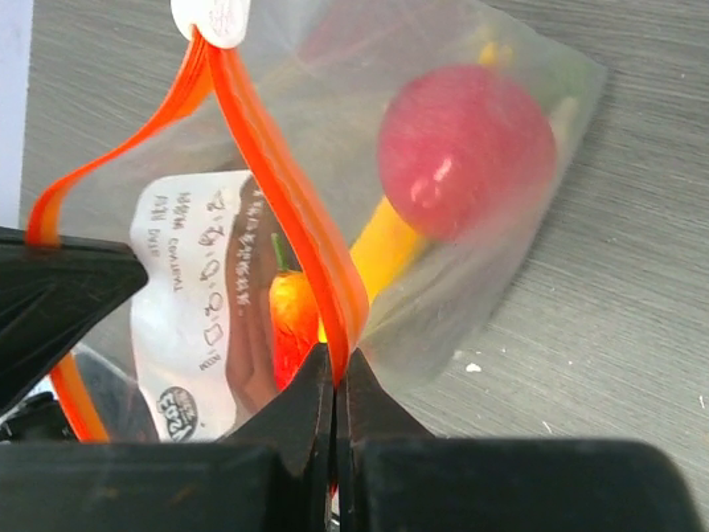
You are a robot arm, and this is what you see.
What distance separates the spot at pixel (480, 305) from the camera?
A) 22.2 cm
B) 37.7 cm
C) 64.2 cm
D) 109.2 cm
B
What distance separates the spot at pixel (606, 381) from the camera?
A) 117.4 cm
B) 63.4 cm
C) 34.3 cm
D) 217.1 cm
C
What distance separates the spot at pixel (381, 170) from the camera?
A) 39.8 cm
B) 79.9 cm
A
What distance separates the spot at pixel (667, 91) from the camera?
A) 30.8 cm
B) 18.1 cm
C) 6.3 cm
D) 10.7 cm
A
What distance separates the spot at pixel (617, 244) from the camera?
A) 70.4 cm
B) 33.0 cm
B
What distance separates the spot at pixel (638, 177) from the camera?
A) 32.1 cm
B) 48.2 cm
A
